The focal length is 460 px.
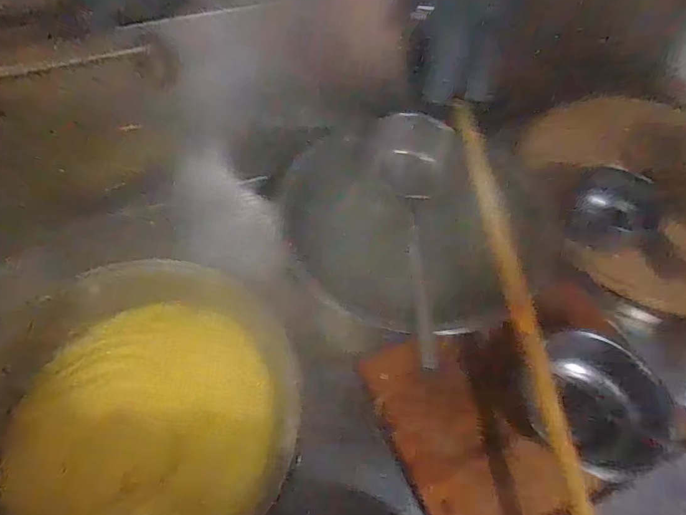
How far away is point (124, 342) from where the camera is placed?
0.804m

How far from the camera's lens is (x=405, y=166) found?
903 millimetres

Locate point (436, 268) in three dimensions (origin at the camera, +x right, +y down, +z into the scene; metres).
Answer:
(0.165, 0.020, 0.806)

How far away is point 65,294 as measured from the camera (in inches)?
31.41

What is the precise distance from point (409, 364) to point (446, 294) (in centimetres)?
13.5

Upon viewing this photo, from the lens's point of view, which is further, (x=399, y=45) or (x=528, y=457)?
(x=399, y=45)

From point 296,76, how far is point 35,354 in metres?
0.678

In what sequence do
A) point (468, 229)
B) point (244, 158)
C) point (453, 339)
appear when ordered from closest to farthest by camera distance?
point (453, 339)
point (468, 229)
point (244, 158)

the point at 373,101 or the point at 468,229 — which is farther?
the point at 373,101

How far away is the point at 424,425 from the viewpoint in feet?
2.296

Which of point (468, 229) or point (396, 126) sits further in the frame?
point (396, 126)

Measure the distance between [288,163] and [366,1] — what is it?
32.4 cm

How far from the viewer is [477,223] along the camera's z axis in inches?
31.65

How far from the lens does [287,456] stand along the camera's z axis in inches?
25.58

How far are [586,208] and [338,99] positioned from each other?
0.518 metres

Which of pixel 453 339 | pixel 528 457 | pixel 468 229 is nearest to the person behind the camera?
pixel 528 457

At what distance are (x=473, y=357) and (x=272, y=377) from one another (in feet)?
1.092

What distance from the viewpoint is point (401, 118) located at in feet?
2.981

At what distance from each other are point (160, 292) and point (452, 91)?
66.2 centimetres

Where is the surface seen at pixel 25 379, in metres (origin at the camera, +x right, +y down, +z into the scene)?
(-0.523, 0.201, 0.756)

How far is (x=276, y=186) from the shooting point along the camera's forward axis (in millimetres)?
865

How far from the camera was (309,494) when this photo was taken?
632mm

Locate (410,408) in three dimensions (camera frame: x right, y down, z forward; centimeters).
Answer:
(10.6, 23.8, 71.8)
